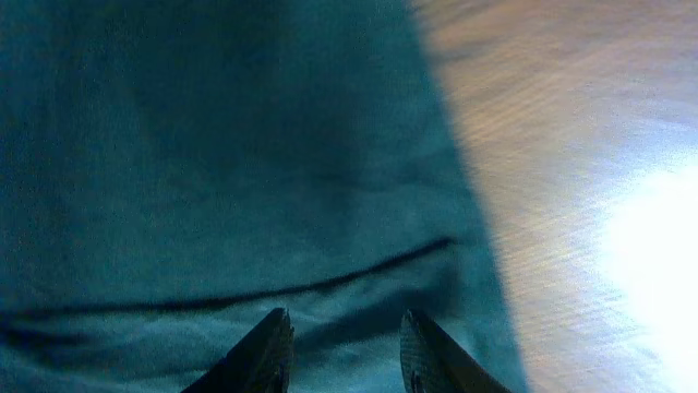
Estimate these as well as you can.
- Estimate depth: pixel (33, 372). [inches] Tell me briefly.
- The distance between the lens and pixel (33, 372) is 11.2 inches.
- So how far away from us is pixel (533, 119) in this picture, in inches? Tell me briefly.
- Pixel (533, 119) is at a depth of 5.1 inches.
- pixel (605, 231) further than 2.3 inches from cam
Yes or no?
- Yes
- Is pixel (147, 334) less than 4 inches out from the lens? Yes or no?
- No
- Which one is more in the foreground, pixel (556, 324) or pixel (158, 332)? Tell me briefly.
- Depth-wise, of pixel (556, 324) and pixel (158, 332), the nearer is pixel (556, 324).
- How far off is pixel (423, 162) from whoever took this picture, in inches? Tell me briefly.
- From the lens, pixel (423, 162) is about 5.8 inches away.
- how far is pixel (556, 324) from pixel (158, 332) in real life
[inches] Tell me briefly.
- Measured in 3D, the distance from pixel (158, 332) to pixel (556, 324) is 9.2 inches.
